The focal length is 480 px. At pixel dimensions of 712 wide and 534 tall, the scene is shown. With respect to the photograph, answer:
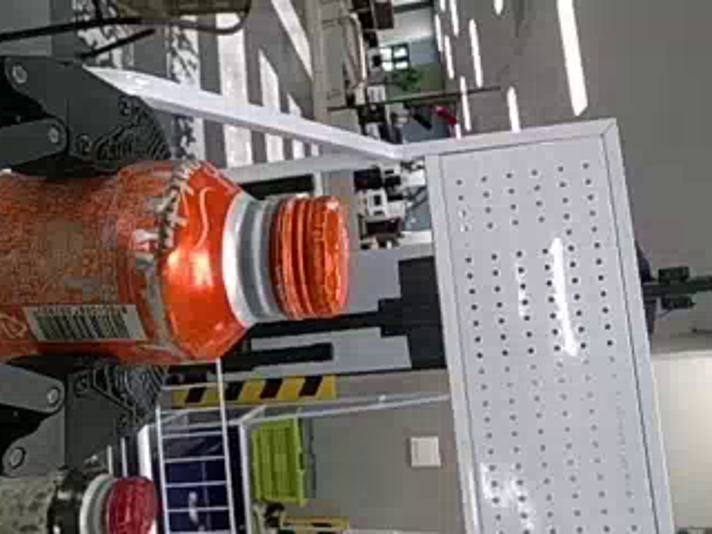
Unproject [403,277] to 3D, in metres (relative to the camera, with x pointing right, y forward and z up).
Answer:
(0.145, 1.487, -0.031)

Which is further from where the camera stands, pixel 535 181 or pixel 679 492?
pixel 679 492

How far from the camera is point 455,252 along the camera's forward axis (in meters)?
0.49

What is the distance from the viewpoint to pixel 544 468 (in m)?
0.48

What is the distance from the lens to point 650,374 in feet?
1.54

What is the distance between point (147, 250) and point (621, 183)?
48.6 cm

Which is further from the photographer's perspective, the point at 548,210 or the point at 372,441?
the point at 372,441

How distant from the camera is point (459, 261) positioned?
49.2 cm

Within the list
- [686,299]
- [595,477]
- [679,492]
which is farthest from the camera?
[679,492]

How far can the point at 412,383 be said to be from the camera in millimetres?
2158

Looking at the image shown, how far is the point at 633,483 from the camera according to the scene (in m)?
0.47

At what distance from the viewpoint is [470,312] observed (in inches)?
19.25

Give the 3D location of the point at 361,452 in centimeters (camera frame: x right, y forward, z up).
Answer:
(2.3, 211.1, -81.4)

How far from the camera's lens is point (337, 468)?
2.12 metres

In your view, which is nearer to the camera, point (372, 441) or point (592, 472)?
point (592, 472)

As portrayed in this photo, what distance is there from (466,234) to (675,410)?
6.510 feet

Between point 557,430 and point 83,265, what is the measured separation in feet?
1.55

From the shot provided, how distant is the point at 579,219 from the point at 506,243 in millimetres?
75

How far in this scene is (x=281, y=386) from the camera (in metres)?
2.16

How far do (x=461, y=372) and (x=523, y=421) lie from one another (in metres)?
0.08

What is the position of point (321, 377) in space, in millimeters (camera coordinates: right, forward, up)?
(-155, 2149, -491)

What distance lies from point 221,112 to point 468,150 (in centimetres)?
26.4

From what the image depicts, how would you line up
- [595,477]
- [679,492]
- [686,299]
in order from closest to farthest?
1. [595,477]
2. [686,299]
3. [679,492]
